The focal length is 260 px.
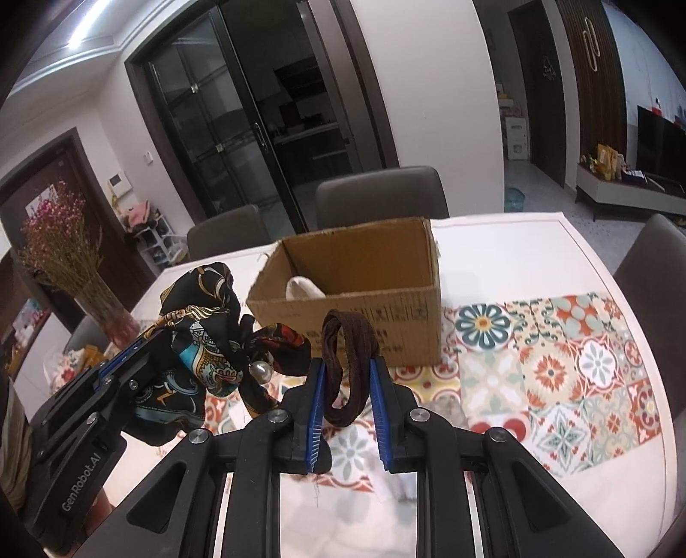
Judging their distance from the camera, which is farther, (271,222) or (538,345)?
(271,222)

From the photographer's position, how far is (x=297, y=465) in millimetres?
63

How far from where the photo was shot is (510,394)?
0.277m

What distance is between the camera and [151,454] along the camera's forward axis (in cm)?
33.0

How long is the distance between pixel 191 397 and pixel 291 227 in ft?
6.081

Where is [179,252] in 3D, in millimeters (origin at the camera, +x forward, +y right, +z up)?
(1745, -1303, 339)

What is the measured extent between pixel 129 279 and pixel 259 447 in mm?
2388

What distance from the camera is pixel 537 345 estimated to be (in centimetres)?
30.8

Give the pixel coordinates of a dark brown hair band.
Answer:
(350, 348)

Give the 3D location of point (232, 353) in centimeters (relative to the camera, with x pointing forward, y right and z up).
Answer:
(11.9, -5.6, -2.8)

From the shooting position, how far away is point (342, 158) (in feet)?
10.211

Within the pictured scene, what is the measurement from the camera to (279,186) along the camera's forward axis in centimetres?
157.8

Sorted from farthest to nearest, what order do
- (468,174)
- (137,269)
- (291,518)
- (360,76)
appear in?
(137,269), (468,174), (360,76), (291,518)

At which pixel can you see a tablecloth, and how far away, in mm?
(558,365), 274 mm

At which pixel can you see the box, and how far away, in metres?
(386,318), 0.282 metres

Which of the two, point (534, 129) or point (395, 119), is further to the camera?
point (534, 129)

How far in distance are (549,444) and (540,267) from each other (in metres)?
0.332

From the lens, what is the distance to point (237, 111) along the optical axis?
1243mm

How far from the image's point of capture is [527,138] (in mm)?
2338

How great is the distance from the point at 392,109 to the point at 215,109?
1119 millimetres
